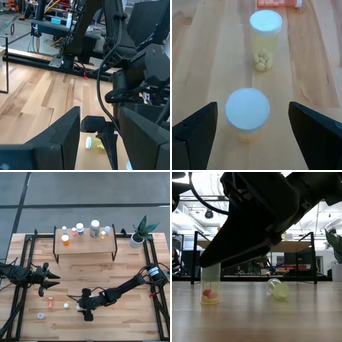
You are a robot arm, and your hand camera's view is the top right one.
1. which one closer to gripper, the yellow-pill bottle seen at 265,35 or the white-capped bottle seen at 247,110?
The white-capped bottle
